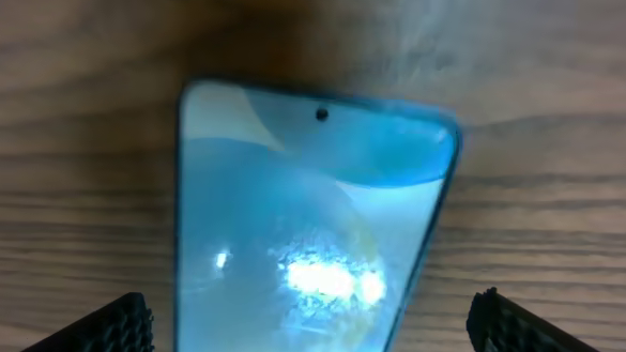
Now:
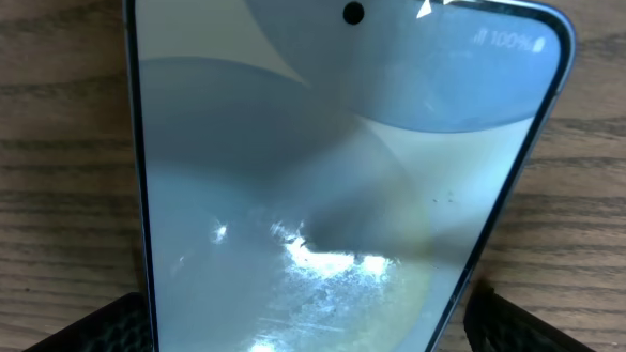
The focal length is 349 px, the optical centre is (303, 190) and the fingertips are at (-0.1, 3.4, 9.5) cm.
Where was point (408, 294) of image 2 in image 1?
[367, 302]
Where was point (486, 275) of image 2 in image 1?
[426, 288]
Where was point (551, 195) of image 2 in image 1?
[469, 228]
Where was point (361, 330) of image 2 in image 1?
[333, 330]
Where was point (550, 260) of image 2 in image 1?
[476, 276]
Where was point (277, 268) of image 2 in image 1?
[271, 282]
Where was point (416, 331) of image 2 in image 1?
[375, 331]
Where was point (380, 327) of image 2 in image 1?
[348, 328]
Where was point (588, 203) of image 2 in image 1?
[497, 234]
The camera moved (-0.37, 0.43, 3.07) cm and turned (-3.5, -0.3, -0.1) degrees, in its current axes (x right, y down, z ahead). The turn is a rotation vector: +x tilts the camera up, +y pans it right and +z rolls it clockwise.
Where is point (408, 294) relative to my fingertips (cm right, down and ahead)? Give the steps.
Match in image 1: (367, 302)
Lens distortion: small
With the camera's turn undone = (367, 302) rotated by (3.5, 0.3, 0.1) degrees = (368, 279)
Parallax in x = 368 - 408 = -40 px
Pixels from centre = 368 - 303 = 65 px
Depth = (focal length * move right - pixels from centre * move ahead) / parallax = (349 * (-0.37) - 65 * 3.07) / (-40) = (-129.13 - 199.55) / (-40) = -328.68 / (-40) = 8.2 cm
Right of the camera = (x - centre x) * depth / focal length = (408 - 303) * 8.2 / 349 = 2.5 cm
Down from the camera = (y - centre y) * depth / focal length = (294 - 190) * 8.2 / 349 = 2.4 cm
Offset = (right, down, depth) - fingertips = (2.5, 2.4, 8.2) - (-0.1, 3.4, 9.5) = (2.6, -1.0, -1.3) cm
Would the fingertips close on that exact spot? maybe
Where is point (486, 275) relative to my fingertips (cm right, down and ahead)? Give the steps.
Match in image 1: (426, 288)
Lens distortion: small
With the camera's turn undone = (426, 288) rotated by (3.5, 0.3, 0.1) degrees = (426, 266)
Parallax in x = 426 - 486 = -60 px
Pixels from centre = 426 - 303 = 123 px
Depth = (focal length * move right - pixels from centre * move ahead) / parallax = (349 * (-0.37) - 123 * 3.07) / (-60) = (-129.13 - 377.61) / (-60) = -506.74 / (-60) = 8.4 cm
Right of the camera = (x - centre x) * depth / focal length = (486 - 303) * 8.4 / 349 = 4.4 cm
Down from the camera = (y - centre y) * depth / focal length = (275 - 190) * 8.4 / 349 = 2.0 cm
Offset = (right, down, depth) - fingertips = (4.4, 2.0, 8.4) - (-0.1, 3.4, 9.5) = (4.5, -1.4, -1.1) cm
Would the fingertips close on that exact spot? maybe
